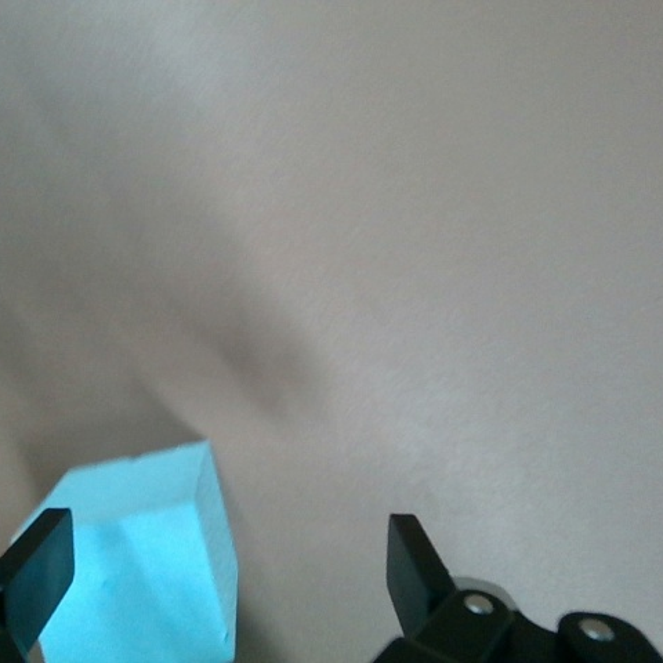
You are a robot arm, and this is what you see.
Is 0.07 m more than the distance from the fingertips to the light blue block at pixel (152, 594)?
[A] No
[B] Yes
[B]
